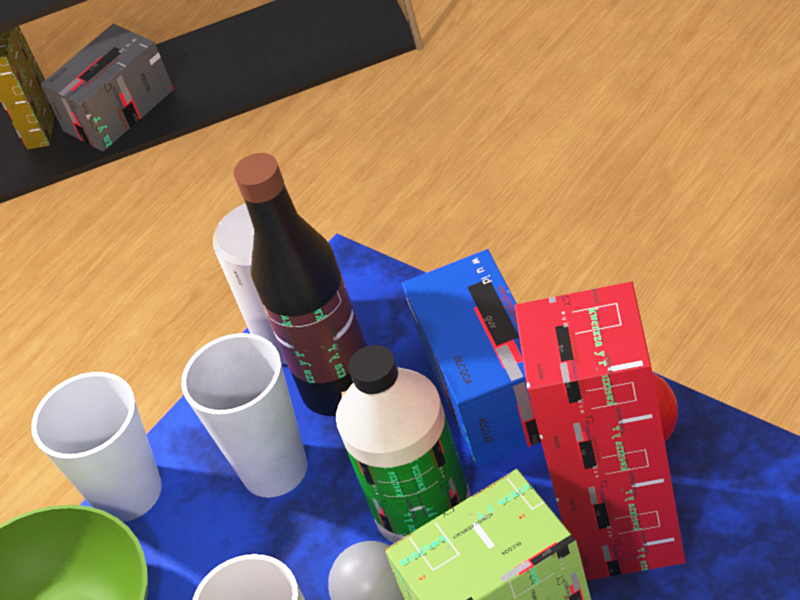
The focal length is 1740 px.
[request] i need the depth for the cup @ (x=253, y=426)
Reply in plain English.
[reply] Along the camera's viewing axis, the cup @ (x=253, y=426) is 119 centimetres out.
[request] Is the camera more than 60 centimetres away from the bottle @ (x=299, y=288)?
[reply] Yes
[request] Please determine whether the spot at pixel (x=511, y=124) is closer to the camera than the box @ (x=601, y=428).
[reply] No
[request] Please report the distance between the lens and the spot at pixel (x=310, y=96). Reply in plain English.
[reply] The camera is separated from the spot at pixel (x=310, y=96) by 249 centimetres.
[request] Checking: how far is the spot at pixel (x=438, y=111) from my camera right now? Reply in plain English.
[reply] From the look of it, the spot at pixel (x=438, y=111) is 241 centimetres from the camera.
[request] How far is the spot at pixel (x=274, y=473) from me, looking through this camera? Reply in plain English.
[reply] The distance from the camera to the spot at pixel (x=274, y=473) is 124 centimetres.
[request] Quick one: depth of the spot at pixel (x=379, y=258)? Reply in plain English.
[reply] From where the picture was taken, the spot at pixel (x=379, y=258) is about 140 centimetres away.
